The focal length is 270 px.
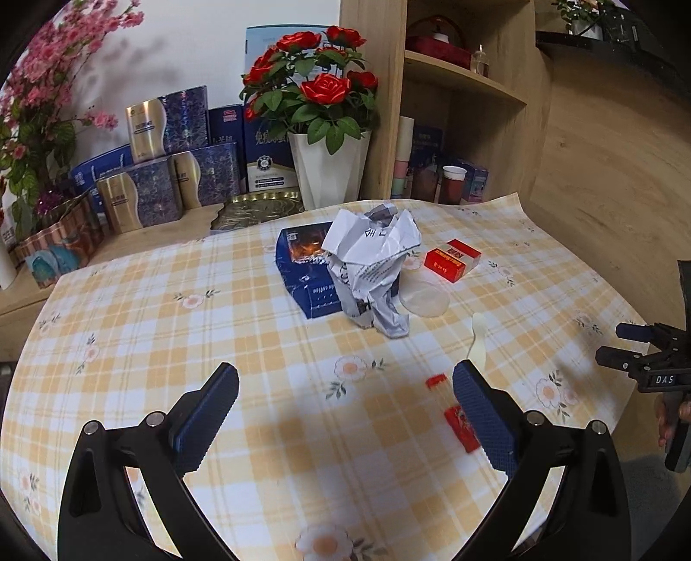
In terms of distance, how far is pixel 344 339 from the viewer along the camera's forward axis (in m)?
0.276

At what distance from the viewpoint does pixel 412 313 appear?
310mm

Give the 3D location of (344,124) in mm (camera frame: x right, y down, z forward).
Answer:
(1, -266, 379)

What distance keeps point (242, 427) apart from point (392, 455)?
0.417 ft

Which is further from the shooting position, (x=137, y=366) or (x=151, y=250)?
(x=151, y=250)

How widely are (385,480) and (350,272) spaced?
18.6 cm

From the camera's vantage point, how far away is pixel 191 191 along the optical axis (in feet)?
1.923

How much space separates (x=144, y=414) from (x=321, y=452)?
17.4 centimetres

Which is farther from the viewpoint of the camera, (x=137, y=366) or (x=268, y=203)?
(x=268, y=203)

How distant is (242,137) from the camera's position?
588mm

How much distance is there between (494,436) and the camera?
65 mm

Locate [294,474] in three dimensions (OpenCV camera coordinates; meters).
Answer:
(-0.038, 0.144, 0.165)

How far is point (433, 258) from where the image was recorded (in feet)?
1.234

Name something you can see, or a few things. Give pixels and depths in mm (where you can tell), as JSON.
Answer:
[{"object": "red wrapper", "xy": [458, 419], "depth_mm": 201}, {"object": "clear round lid", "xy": [423, 299]}, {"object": "crumpled paper", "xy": [374, 263], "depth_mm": 241}, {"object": "cream plastic fork", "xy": [477, 341], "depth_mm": 278}, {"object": "blue box", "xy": [305, 268], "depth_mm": 345}, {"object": "red pack", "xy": [451, 259], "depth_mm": 368}]

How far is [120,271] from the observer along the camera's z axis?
0.346 metres

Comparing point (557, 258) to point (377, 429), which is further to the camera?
point (557, 258)

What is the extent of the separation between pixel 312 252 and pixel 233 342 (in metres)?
0.169

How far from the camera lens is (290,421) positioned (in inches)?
7.91
